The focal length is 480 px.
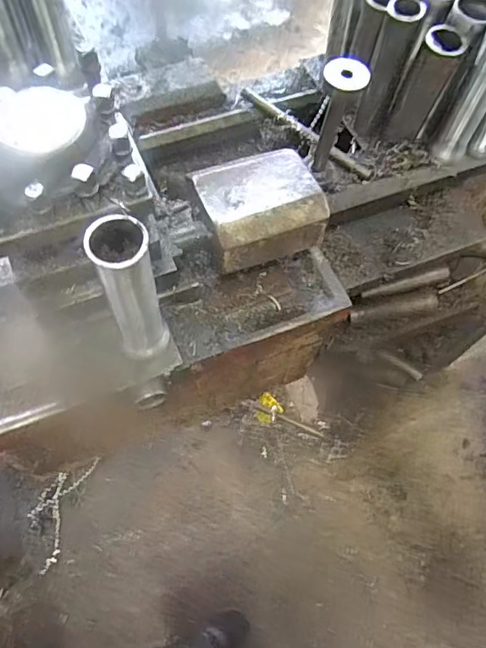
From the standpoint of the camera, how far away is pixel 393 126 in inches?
28.94

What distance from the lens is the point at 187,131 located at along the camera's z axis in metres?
0.776

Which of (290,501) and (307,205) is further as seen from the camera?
(290,501)

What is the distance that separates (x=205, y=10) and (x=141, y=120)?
6.069 ft

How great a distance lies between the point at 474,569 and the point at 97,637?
0.994 metres

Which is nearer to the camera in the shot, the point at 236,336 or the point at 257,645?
the point at 236,336

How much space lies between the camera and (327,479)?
4.449ft

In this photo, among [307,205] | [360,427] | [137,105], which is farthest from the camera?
[360,427]

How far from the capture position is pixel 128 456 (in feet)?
4.393

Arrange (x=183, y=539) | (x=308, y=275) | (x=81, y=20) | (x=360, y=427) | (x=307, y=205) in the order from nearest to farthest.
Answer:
(x=307, y=205) < (x=308, y=275) < (x=183, y=539) < (x=360, y=427) < (x=81, y=20)

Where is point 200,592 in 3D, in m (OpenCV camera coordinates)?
(-0.111, 0.699, 1.222)

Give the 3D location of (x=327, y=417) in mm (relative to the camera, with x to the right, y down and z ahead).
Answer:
(251, 280, 1438)

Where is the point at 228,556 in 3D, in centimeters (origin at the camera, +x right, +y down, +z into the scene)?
(-3.8, 62.6, 127.1)

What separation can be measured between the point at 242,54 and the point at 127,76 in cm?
150.9

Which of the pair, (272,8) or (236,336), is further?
(272,8)

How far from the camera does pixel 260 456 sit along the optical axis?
4.527ft

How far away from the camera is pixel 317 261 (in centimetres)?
62.9

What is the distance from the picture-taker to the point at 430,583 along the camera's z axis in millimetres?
1272

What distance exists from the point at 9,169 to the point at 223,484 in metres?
1.122

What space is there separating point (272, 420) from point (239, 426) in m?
0.100

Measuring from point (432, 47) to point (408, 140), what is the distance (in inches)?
5.41

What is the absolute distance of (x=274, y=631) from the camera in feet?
3.919

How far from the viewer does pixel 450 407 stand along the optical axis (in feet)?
4.778
